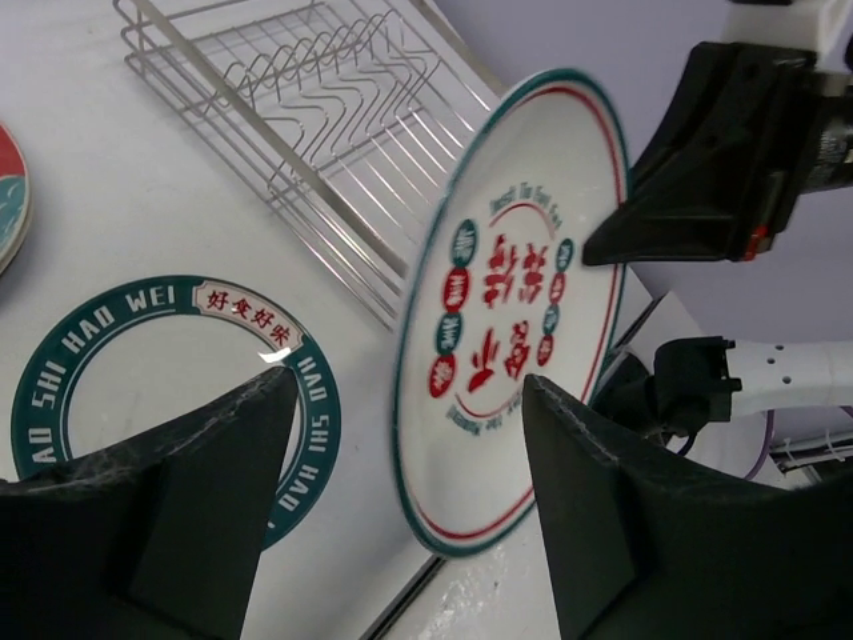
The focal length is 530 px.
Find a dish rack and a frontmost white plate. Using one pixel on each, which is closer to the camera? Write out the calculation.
Dish rack: at (339, 106), depth ≈ 59.3 cm
Frontmost white plate: at (504, 306), depth ≈ 22.4 cm
Comparison: 22.4 < 59.3
Answer: frontmost white plate
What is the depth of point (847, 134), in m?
0.265
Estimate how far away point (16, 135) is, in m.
0.390
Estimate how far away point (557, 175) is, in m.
0.223
